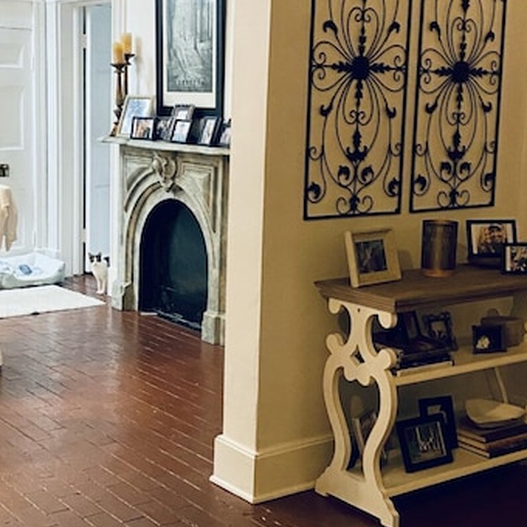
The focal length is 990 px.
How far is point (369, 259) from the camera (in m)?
3.36
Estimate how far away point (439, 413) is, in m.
3.66
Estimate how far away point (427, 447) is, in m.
3.53
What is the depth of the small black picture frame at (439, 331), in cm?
366.4
